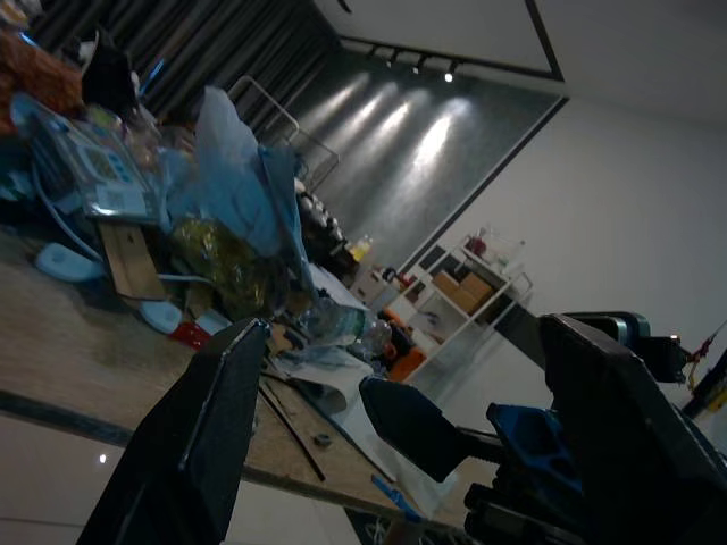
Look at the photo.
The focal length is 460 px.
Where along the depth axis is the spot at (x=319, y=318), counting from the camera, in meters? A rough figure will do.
The depth is 0.67 m.
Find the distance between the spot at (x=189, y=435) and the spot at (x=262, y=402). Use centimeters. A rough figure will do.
Just about 38 cm.
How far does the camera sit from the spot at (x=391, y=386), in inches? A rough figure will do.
About 10 in.
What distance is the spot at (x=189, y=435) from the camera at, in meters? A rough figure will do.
0.07 m from the camera.
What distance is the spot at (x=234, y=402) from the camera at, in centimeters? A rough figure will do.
The depth is 8 cm.
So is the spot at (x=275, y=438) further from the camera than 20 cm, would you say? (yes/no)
Yes.
